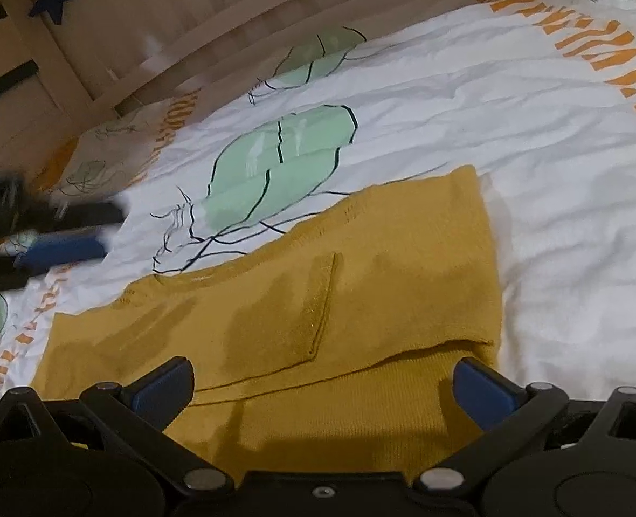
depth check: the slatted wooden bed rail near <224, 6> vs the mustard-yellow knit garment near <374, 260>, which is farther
The slatted wooden bed rail.
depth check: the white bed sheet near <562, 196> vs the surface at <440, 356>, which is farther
The white bed sheet near <562, 196>.
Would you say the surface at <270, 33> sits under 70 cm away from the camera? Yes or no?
No.
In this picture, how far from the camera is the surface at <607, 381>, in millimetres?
123 mm.
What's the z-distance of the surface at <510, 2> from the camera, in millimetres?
533 mm.
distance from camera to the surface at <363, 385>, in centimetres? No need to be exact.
18 cm.
